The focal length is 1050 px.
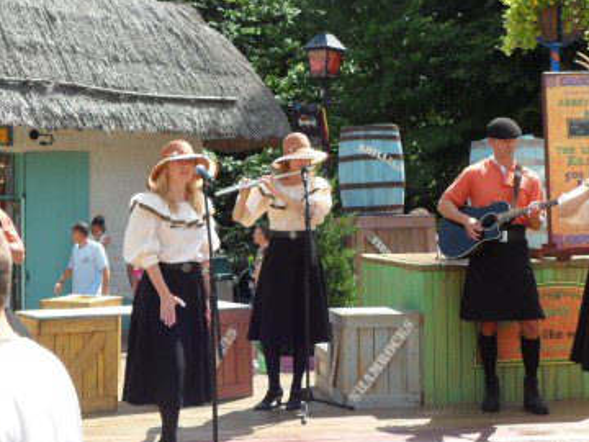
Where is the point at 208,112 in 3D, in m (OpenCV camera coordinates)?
(-1.24, -1.58, 15.21)

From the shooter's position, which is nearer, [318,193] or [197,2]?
[318,193]

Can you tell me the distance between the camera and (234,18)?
852 inches

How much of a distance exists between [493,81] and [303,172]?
1380cm

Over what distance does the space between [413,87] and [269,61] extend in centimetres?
313

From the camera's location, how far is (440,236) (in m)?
6.85

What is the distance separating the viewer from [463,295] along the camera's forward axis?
670 centimetres

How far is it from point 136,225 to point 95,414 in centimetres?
225

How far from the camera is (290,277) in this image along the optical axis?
6821mm

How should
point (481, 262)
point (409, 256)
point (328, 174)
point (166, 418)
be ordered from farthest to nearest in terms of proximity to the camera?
point (328, 174) > point (409, 256) > point (481, 262) > point (166, 418)

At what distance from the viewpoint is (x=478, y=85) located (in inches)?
800

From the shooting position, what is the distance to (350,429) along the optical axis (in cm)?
634

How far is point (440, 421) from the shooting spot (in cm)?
652

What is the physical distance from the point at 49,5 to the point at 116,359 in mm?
9188

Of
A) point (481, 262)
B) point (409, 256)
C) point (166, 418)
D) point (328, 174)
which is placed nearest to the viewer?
point (166, 418)

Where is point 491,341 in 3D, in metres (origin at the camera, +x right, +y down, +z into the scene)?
(1.26, 0.77, 6.69)

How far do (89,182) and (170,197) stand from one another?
909 centimetres

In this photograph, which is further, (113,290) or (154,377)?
(113,290)

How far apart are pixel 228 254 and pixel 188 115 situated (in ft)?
16.0

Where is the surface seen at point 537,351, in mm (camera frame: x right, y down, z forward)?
(1555, 832, 6697)

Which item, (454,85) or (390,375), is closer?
(390,375)

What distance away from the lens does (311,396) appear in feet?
23.7

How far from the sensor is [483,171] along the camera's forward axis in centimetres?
654
